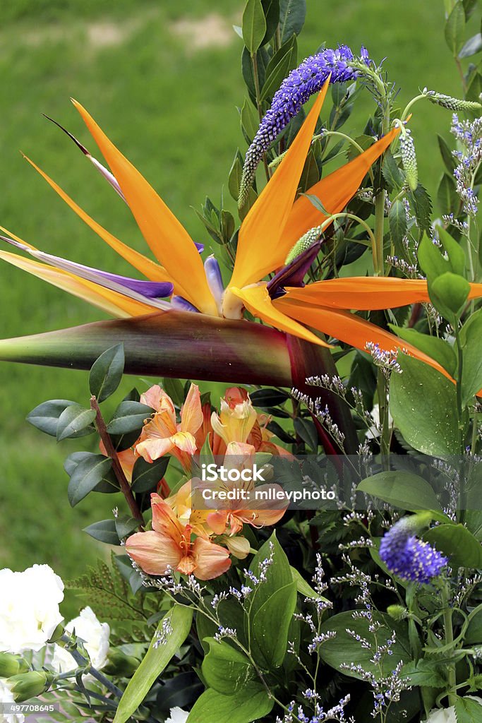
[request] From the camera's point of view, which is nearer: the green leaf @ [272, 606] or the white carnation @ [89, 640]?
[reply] The green leaf.
